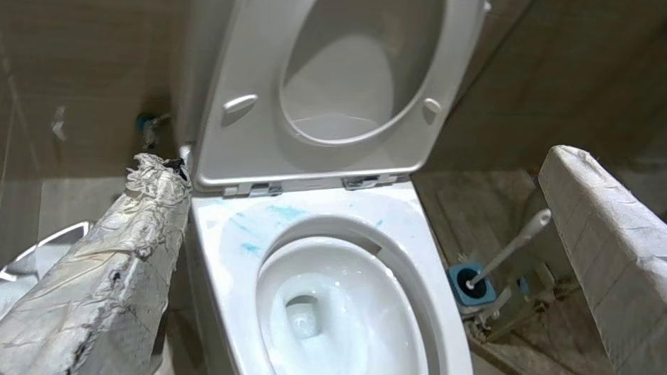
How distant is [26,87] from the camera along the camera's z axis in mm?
889

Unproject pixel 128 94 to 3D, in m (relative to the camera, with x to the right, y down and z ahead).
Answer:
(-0.441, -0.200, 0.974)

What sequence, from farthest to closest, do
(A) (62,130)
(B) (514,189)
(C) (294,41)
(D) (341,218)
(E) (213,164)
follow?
(B) (514,189) > (A) (62,130) > (D) (341,218) > (E) (213,164) > (C) (294,41)

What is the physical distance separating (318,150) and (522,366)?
0.853m

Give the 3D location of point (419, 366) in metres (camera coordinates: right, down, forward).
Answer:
(0.136, 0.286, 0.734)

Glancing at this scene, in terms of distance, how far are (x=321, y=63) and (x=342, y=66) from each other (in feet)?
0.115

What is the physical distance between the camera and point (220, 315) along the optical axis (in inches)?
24.25

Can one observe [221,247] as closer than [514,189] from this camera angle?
Yes

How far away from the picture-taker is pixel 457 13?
2.008 ft

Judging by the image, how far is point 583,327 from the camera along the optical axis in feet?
4.488

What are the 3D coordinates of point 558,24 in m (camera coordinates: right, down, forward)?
(0.524, -0.382, 1.082)

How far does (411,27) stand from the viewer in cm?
62.6

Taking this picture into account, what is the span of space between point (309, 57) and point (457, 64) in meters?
0.224

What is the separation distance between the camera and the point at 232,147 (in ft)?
2.122

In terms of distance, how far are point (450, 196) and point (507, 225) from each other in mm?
193

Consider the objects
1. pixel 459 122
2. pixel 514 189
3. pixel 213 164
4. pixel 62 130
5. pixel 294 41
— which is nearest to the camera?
pixel 294 41

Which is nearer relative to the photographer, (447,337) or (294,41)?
(294,41)

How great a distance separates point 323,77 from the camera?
64.5 centimetres

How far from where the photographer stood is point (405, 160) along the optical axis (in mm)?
810

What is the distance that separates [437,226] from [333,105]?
2.481 feet

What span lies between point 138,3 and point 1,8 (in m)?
0.215

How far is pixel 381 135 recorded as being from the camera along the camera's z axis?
73.5cm
